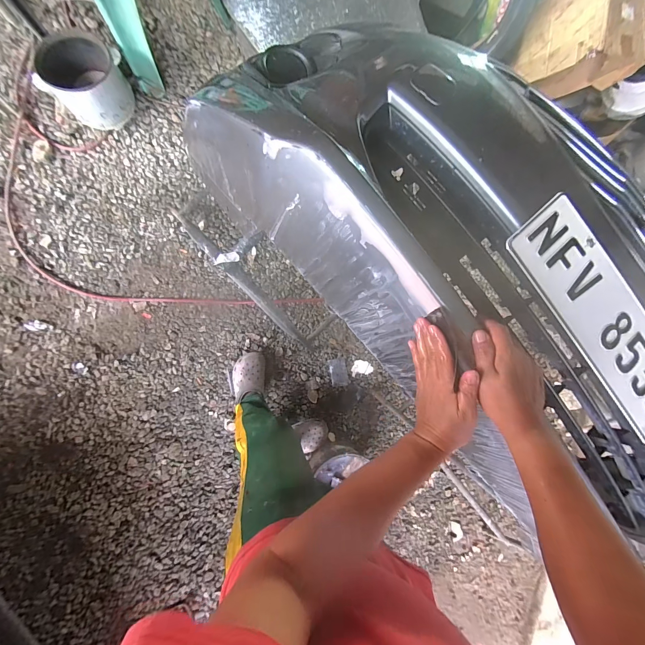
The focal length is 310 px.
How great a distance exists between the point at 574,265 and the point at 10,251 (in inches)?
65.81

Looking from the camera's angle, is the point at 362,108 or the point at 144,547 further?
the point at 144,547

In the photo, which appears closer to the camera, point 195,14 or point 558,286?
point 558,286

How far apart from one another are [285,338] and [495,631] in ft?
5.09

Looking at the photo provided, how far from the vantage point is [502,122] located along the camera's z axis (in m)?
0.54

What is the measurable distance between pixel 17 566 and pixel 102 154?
151.2 cm

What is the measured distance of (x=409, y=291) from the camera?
42.3 centimetres

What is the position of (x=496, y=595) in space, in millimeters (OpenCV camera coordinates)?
(763, 1199, 1340)

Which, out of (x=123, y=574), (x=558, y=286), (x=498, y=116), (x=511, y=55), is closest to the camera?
(x=558, y=286)

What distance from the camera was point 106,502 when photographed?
3.576 ft

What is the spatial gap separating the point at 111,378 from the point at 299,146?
1139 mm

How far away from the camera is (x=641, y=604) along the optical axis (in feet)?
0.89

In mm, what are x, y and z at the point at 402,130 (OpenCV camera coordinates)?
(130, -312, 496)

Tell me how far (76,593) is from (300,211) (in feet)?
4.85

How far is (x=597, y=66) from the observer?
3.615 ft

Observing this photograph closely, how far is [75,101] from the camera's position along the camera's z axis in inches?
42.10

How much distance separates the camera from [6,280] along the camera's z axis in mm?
1114

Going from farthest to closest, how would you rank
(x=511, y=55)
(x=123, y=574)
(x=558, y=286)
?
(x=511, y=55) > (x=123, y=574) > (x=558, y=286)

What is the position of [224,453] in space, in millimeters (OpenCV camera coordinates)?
(-383, 512, 1190)

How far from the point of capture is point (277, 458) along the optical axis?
25.50 inches

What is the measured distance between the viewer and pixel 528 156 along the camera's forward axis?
1.755 ft

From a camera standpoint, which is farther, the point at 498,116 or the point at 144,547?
the point at 144,547

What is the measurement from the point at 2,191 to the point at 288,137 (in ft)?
4.54
